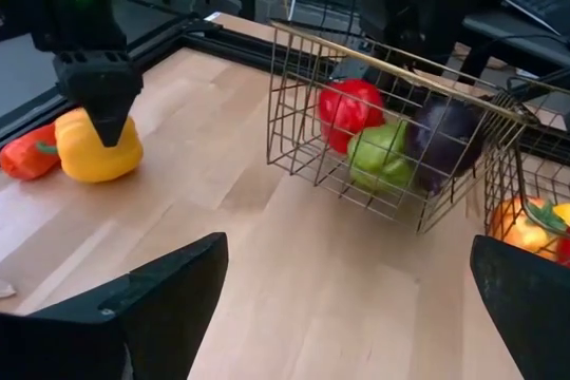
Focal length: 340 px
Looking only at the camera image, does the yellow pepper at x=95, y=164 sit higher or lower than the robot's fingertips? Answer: higher
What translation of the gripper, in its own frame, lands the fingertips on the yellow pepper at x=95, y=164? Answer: 0.236 m left, 0.035 m down, 0.238 m forward
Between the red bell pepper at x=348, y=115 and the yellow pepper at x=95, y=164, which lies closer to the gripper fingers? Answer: the red bell pepper
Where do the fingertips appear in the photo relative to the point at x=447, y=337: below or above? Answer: above
